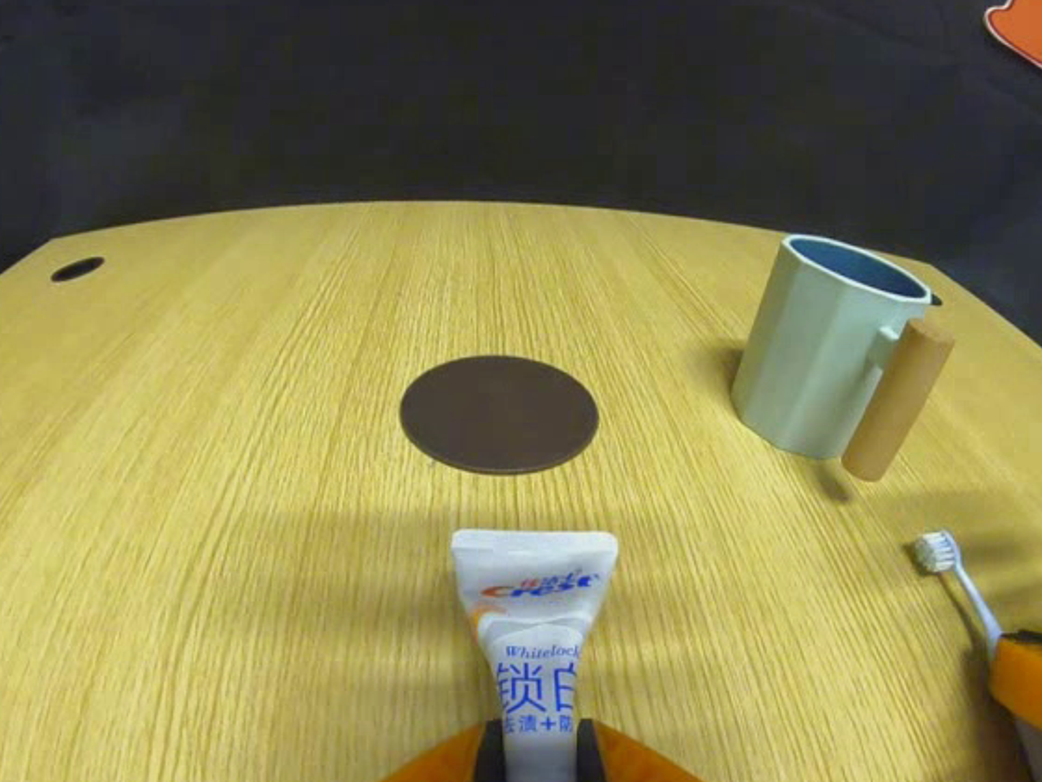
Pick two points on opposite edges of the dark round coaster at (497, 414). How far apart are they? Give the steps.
Actual size ≈ 9.2 cm
Edge pixels: (399, 416), (598, 416)
Size in pixels = 598 - 399 = 199 px
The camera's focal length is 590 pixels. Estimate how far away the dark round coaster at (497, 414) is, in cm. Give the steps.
Distance = focal length · actual size / size in pixels = 590 · 9.2 / 199 = 27.3 cm
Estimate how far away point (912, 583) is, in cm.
21.6
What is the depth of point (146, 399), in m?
0.257
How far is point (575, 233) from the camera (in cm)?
46.5
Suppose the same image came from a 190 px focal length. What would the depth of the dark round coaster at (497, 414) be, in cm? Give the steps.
Distance = focal length · actual size / size in pixels = 190 · 9.2 / 199 = 8.8 cm
